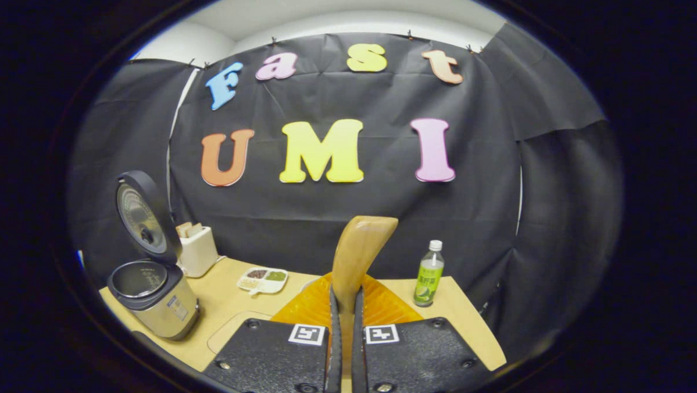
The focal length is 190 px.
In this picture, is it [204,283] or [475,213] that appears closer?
[204,283]

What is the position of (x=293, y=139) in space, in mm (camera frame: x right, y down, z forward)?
(-238, -285, 764)

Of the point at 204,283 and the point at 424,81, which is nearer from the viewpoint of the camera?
the point at 204,283

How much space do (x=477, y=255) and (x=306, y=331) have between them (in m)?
0.908

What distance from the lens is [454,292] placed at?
441mm

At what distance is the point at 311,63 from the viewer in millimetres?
717

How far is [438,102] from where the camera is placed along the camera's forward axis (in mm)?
719

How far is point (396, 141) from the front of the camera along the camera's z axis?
752 mm

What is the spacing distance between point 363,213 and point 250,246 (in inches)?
21.42

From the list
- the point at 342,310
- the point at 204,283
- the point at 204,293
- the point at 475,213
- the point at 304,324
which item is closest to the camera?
the point at 304,324

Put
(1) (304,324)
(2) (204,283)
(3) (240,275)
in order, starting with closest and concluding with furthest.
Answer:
(1) (304,324), (2) (204,283), (3) (240,275)

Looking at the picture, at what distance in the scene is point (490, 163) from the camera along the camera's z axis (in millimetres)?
668

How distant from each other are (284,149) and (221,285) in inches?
26.29

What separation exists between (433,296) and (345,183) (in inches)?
22.60

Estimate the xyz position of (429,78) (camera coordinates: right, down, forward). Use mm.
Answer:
(420, -687, 707)

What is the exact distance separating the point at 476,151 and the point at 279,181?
35.58 inches

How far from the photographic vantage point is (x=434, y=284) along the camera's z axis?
39.8 centimetres

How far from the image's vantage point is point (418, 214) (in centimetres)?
74.6

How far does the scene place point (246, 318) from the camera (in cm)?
32.1

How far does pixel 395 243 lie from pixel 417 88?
834mm

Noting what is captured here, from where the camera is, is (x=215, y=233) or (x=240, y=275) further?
(x=215, y=233)

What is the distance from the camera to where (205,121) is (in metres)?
0.725

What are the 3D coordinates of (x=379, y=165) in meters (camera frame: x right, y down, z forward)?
(0.130, -0.148, 0.759)
